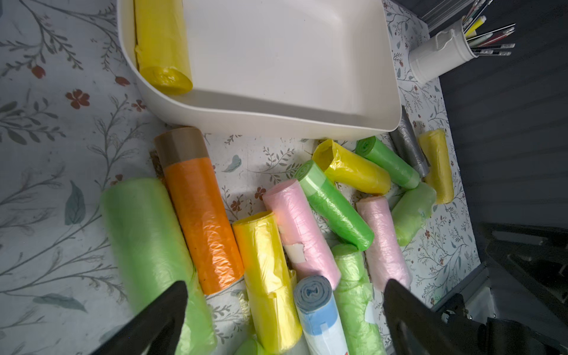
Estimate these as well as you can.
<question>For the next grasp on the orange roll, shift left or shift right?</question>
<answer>left</answer>
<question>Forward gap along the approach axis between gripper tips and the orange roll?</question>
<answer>around 85 millimetres</answer>
